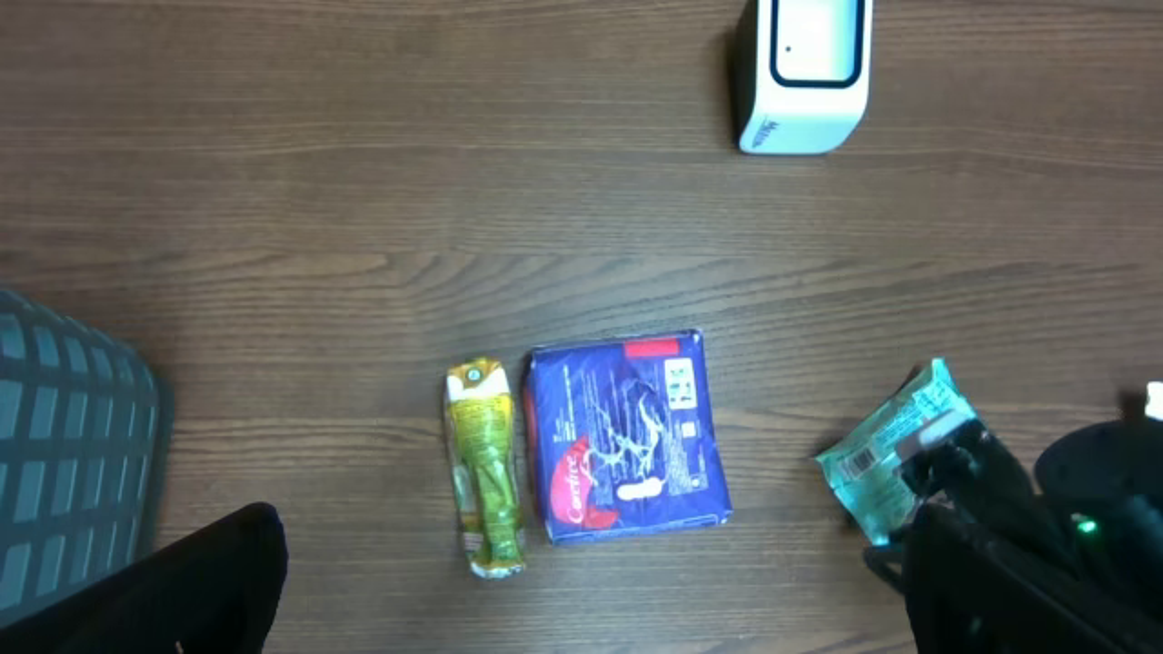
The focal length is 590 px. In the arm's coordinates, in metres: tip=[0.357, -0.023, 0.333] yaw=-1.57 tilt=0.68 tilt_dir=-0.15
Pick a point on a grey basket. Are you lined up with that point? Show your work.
Grey basket: at (86, 406)
Going straight down, the gripper lands at: (526, 474)
Offset right in the picture ~ -0.238 m
Offset up in the picture ~ 0.035 m
Picture right, in the arm's axes = (cos(yaw), sin(yaw)) = (cos(-1.57), sin(-1.57)) = (0.001, -1.000)
Picture up, in the arm's axes = (-sin(yaw), cos(yaw)) = (1.000, 0.001)
Move = offset right * picture right + offset up * picture up = -0.238 * (0.001, -1.000) + 0.035 * (1.000, 0.001) = (0.035, 0.238) m
Goal = tip + move = (0.357, -0.023) + (0.035, 0.238) = (0.392, 0.215) m
Distance to move = sqrt(0.035**2 + 0.238**2) = 0.241 m
Lined up (within 0.02 m)? 0.241 >= 0.02, so no
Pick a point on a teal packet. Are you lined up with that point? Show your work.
Teal packet: at (885, 505)
Going straight down, the gripper lands at: (526, 474)
Offset right in the picture ~ 0.237 m
Offset up in the picture ~ -0.018 m
Picture right, in the arm's axes = (cos(yaw), sin(yaw)) = (cos(-1.57), sin(-1.57)) = (0.001, -1.000)
Picture up, in the arm's axes = (-sin(yaw), cos(yaw)) = (1.000, 0.001)
Move = offset right * picture right + offset up * picture up = 0.237 * (0.001, -1.000) + (-0.018) * (1.000, 0.001) = (-0.018, -0.237) m
Goal = tip + move = (0.357, -0.023) + (-0.018, -0.237) = (0.339, -0.260) m
Distance to move = sqrt((-0.018)**2 + (-0.237)**2) = 0.238 m
Lined up (within 0.02 m)? 0.238 >= 0.02, so no
